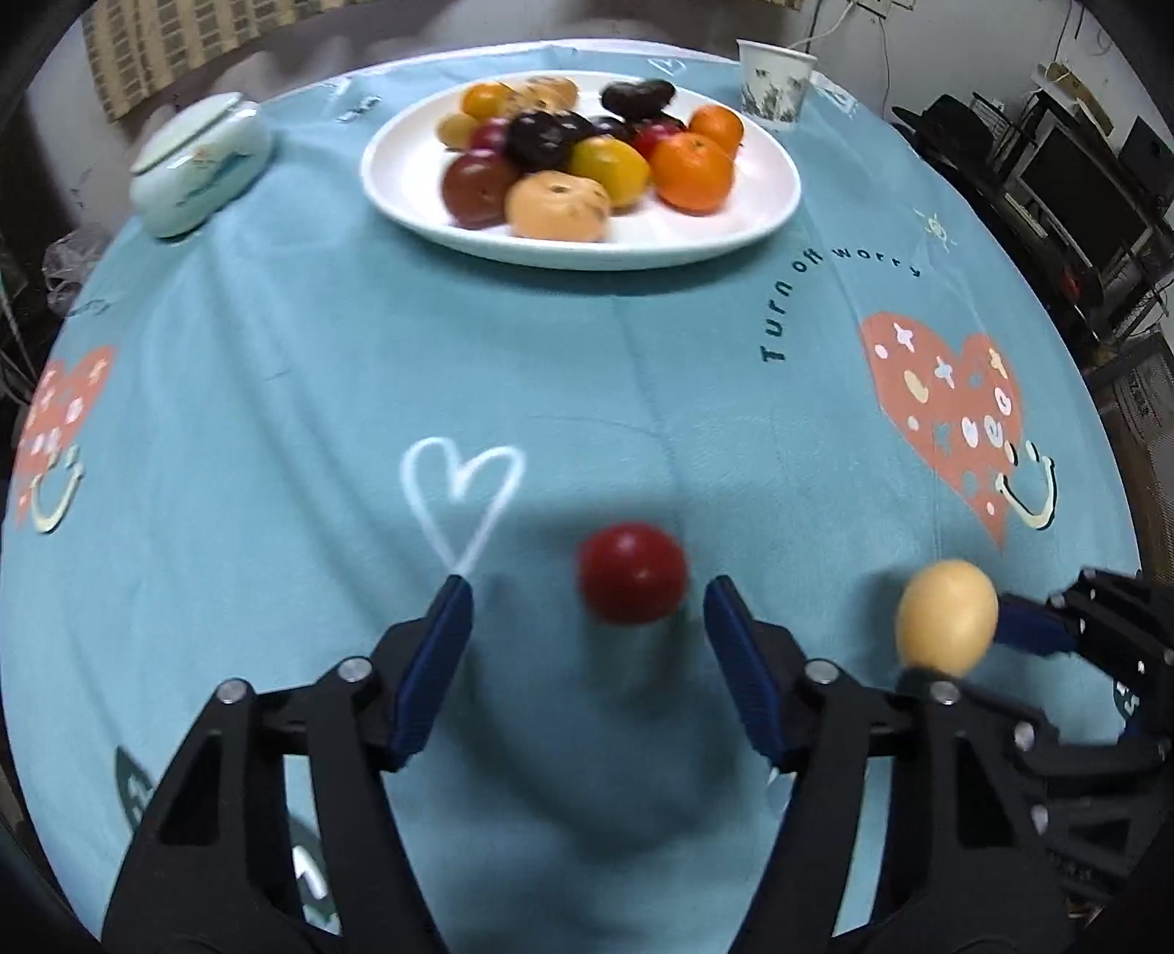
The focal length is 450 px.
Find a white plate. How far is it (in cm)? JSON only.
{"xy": [405, 160], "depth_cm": 20.8}
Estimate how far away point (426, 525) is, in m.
0.142
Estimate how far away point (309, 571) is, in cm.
13.1
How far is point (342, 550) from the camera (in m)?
0.135
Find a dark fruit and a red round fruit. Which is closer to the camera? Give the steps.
Dark fruit: at (475, 187), depth ≈ 17.3 cm
Red round fruit: at (633, 571), depth ≈ 12.2 cm
Depths: 12.2 < 17.3
Closer: red round fruit
